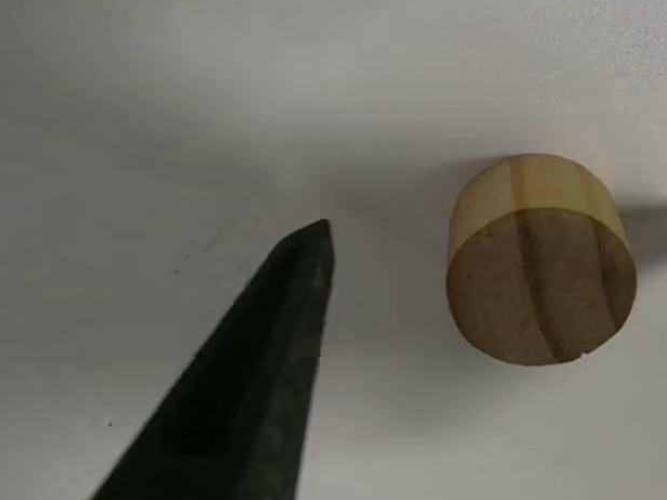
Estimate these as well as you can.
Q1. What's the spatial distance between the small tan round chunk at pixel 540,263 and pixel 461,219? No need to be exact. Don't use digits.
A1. seventeen millimetres

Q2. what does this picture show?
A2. a dark pointed gripper finger reaches over a plain pale surface, with a short round piece of striped, wood-like material off to the right.

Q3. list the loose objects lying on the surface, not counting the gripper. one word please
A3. cylinder

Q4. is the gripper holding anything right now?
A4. no, it's not holding anything

